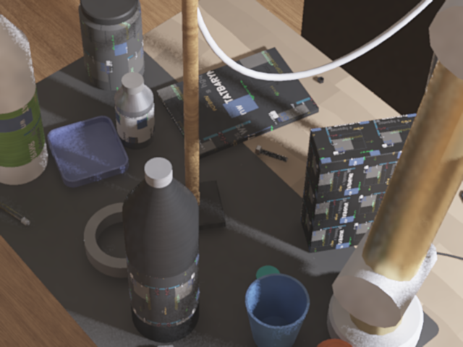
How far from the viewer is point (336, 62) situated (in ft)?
4.849

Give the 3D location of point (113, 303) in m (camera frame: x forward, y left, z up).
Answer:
(1.580, 0.155, -0.170)

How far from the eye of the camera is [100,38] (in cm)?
170.8

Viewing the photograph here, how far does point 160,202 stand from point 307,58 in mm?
583

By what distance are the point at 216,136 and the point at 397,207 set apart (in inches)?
19.23

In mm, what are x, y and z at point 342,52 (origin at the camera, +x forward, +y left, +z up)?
(2170, -200, 218)

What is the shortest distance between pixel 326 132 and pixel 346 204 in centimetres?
10.8

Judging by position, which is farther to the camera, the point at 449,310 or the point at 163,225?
the point at 449,310

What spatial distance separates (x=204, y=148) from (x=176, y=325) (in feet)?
1.016

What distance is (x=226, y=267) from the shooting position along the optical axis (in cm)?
161.7

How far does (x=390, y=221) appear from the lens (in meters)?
1.329

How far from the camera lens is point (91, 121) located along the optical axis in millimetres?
1752

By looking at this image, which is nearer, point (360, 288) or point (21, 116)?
point (360, 288)

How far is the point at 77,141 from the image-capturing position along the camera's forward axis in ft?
5.706

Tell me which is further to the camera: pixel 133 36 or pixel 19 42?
pixel 133 36

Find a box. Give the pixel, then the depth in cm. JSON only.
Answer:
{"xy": [349, 178], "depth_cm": 151.2}

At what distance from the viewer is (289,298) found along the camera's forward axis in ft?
5.038

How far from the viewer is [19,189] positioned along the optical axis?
1689 mm

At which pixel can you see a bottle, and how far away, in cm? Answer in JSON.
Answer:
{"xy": [162, 254], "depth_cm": 138.3}
